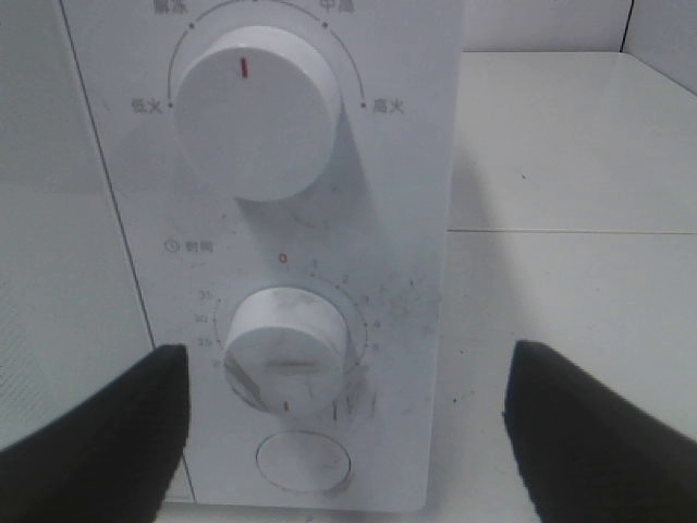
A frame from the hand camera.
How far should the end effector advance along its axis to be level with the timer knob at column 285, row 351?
Still 3.2 cm.
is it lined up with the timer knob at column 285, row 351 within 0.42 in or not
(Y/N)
N
